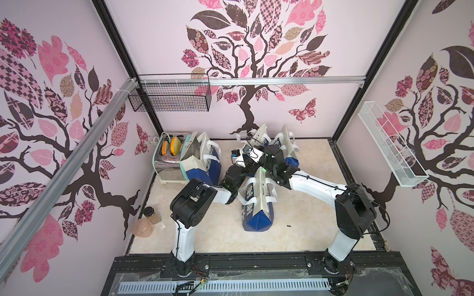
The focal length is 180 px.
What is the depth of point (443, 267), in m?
0.615
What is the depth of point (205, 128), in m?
1.209
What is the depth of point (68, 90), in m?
0.580
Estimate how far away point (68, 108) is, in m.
0.579
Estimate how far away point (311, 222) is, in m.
0.875
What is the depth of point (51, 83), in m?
0.531
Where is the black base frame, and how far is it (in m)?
(371, 273), 0.735 m
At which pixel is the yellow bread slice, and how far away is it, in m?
(175, 143), 0.949 m
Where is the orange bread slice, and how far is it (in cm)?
(165, 146), 92.7 cm
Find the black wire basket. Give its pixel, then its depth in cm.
(158, 93), 96.1 cm
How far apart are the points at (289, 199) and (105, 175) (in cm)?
86.0
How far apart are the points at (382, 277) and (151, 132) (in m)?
1.363
